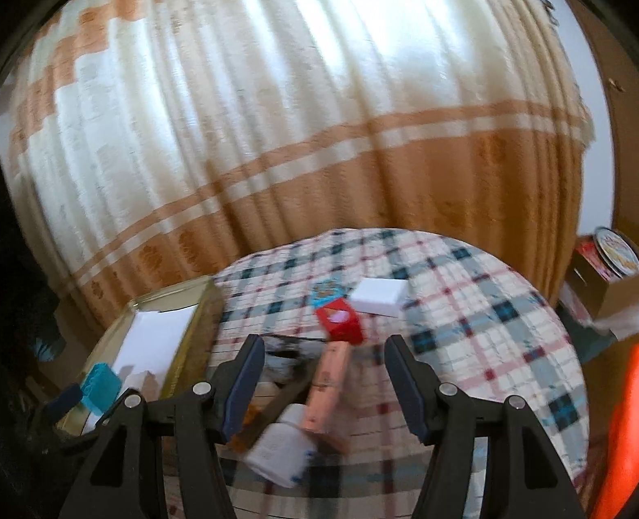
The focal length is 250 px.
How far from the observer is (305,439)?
12.6 centimetres

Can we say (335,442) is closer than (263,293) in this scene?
Yes

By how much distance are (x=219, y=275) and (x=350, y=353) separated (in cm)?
36.4

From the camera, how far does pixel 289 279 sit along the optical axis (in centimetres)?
37.6

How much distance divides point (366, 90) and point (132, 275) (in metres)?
0.837

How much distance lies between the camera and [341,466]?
0.123 m

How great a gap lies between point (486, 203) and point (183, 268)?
786 mm

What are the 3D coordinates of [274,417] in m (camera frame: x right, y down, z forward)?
(-0.033, 0.111, 0.150)

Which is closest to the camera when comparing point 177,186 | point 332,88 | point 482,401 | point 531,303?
point 482,401

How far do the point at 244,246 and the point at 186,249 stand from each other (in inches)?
6.11

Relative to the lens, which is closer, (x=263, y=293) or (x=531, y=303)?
(x=531, y=303)

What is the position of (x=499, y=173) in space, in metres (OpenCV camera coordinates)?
(0.445, -0.224, 0.481)

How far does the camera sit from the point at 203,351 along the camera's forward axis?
25.6 centimetres

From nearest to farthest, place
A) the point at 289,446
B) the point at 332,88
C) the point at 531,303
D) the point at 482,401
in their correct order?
the point at 482,401 < the point at 289,446 < the point at 531,303 < the point at 332,88

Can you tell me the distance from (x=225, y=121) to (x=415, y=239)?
42.5cm

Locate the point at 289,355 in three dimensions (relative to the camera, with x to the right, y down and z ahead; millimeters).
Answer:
(-24, 76, 188)

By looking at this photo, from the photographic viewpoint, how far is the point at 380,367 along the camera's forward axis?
0.189 m

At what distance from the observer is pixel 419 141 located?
47.5cm

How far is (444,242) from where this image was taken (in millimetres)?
305

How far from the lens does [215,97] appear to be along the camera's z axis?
0.407m

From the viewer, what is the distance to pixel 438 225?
0.562 m

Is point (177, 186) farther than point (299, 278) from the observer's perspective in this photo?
Yes

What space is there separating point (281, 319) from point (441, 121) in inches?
19.60
